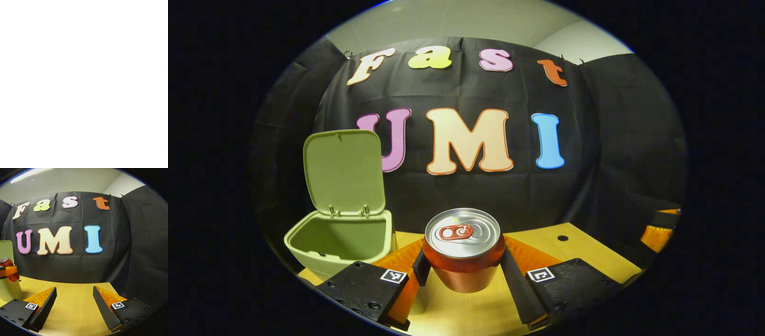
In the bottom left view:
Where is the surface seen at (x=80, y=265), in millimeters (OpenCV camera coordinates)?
(-28, 139, 696)

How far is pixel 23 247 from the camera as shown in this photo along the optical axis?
628mm

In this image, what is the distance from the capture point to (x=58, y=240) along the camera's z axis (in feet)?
2.24

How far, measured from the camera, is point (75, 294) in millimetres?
494

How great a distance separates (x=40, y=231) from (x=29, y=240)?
0.17 m

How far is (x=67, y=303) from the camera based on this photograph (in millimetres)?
379

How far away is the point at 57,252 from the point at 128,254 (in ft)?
2.54

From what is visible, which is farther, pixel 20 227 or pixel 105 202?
pixel 105 202

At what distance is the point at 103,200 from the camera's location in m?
0.75

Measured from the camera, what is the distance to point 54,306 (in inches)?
12.62

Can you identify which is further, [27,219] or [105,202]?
[105,202]

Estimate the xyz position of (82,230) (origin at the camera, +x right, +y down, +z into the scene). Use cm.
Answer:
(-1.1, -23.6, 70.7)

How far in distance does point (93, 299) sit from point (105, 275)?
0.35m

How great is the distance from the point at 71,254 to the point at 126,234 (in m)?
0.67

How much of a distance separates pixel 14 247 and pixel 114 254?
1164 millimetres

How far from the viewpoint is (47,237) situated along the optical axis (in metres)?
0.67

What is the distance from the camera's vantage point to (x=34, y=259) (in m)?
0.65

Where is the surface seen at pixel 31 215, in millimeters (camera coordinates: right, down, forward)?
(-636, -535, 642)

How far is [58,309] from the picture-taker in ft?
0.99

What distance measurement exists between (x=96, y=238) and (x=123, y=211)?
24.83 inches
